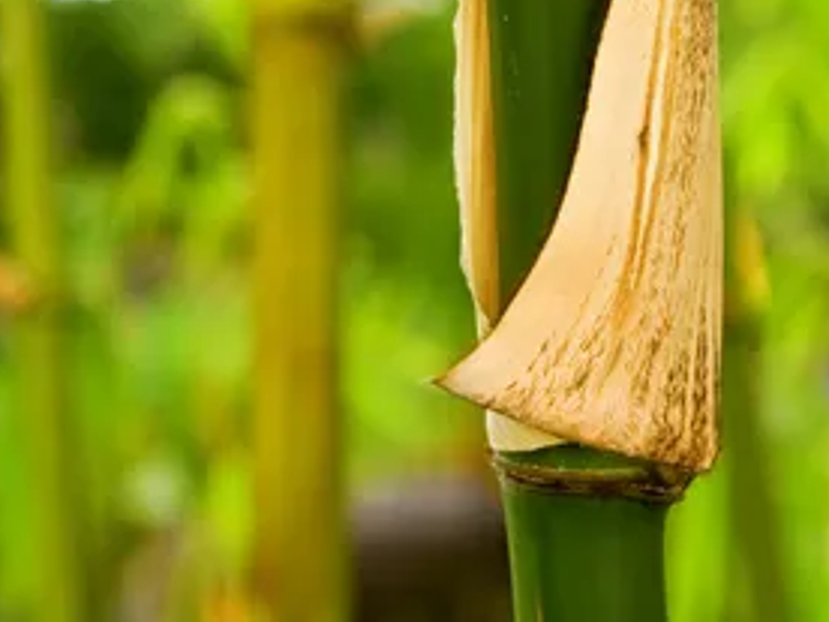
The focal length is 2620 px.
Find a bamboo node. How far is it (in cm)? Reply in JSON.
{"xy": [596, 479], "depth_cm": 54.5}
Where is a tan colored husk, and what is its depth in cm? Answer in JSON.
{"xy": [641, 109], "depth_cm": 52.0}
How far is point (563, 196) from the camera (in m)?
0.532
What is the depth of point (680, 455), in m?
0.536
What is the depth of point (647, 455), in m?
0.532
